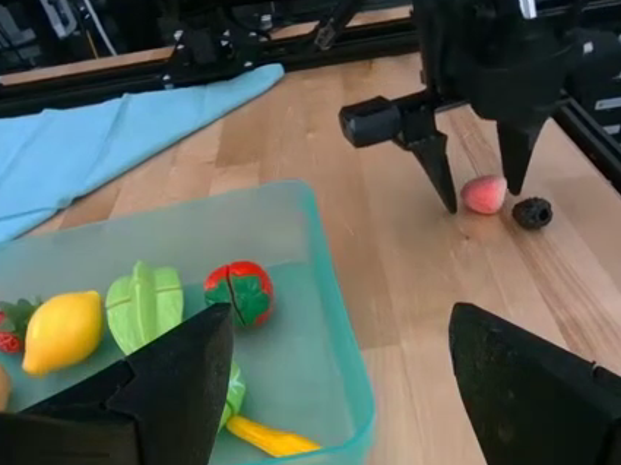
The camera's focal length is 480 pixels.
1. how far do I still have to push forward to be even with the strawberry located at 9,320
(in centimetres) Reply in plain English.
The forward distance from the fingertips along the gripper's pointing direction to the strawberry located at 9,320 is 17.6 cm.
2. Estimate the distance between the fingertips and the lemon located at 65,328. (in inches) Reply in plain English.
The lemon located at 65,328 sits 9.4 in from the gripper's fingertips.
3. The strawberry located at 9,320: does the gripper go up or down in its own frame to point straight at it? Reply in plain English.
To aim directly at the strawberry located at 9,320, the end effector must shift, in its own frame, down.
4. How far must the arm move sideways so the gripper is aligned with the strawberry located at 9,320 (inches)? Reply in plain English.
With respect to the gripper tips, the lateral displacement of the strawberry located at 9,320 is 8.0 in to the left.
